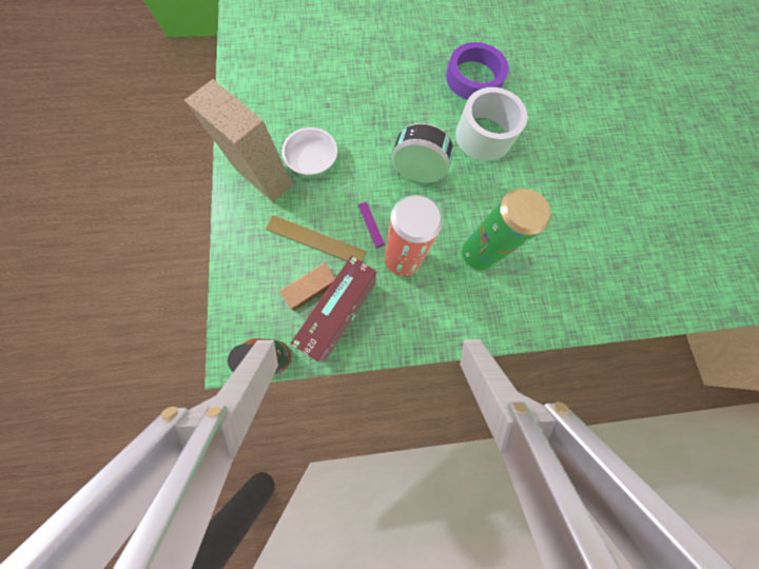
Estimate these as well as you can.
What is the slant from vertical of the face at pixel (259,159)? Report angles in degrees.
0 degrees
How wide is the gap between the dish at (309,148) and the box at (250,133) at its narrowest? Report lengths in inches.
0.5 inches
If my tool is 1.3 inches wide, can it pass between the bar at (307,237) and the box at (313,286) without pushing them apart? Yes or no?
no
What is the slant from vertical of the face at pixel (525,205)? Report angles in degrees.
90 degrees
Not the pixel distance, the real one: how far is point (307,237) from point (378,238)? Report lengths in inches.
4.1 inches
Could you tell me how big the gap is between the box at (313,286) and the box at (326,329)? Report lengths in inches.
0.4 inches
